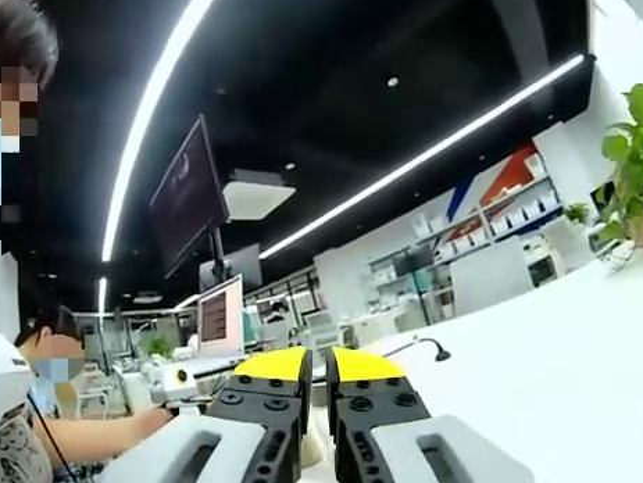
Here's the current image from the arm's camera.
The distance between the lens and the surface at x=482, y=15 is 190.5 centimeters.
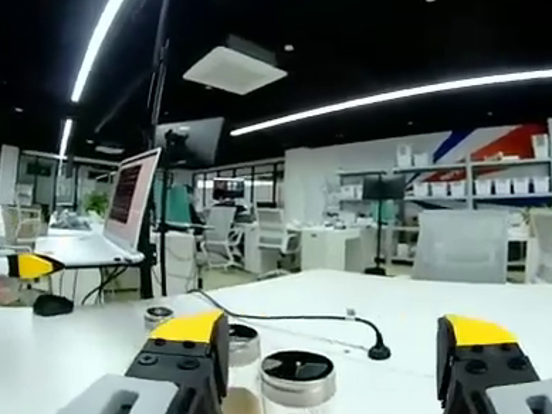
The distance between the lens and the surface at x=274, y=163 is 571.2 centimeters.
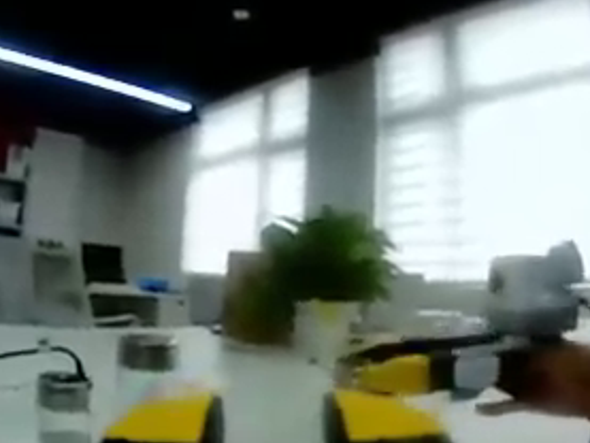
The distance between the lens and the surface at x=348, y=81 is 331.3 centimeters.
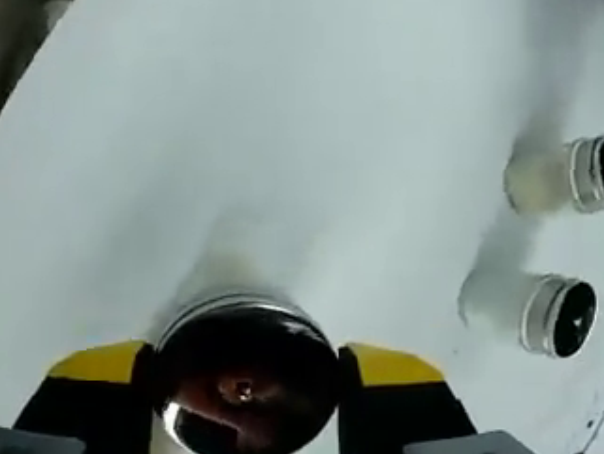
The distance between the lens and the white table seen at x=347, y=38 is 23.8 centimeters.
